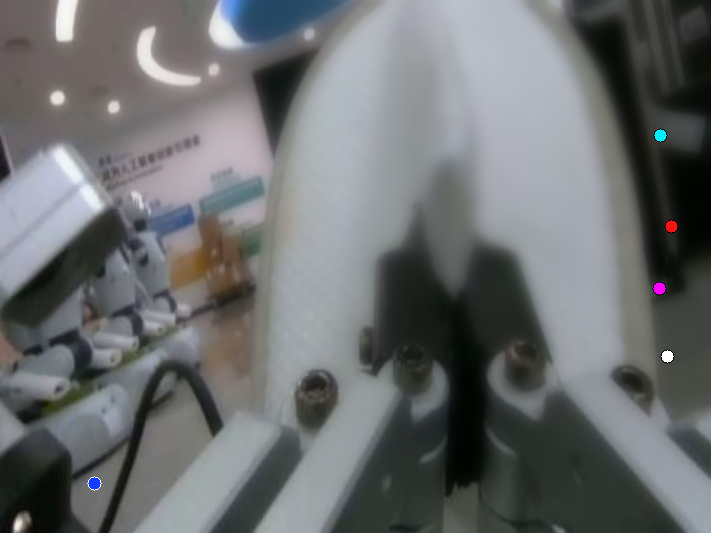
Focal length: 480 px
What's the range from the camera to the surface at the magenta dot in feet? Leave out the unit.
4.7

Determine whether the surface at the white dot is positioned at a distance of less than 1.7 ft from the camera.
no

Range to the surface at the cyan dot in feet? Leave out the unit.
4.6

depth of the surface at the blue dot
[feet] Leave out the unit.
7.6

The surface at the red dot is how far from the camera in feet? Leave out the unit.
4.5

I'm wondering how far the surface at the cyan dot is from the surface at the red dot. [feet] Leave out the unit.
0.7

